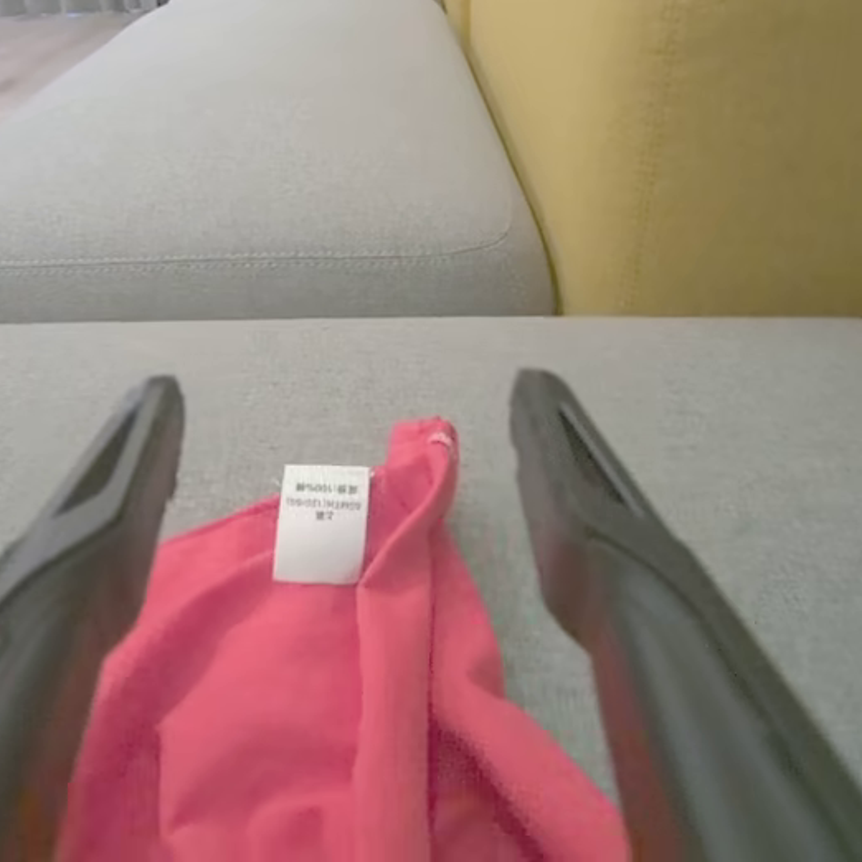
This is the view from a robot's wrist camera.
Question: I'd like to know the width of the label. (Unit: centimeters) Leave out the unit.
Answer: 2.5

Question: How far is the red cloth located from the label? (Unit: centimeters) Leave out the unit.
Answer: 4.7

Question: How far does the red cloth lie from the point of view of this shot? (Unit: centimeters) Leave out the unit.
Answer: 20.0

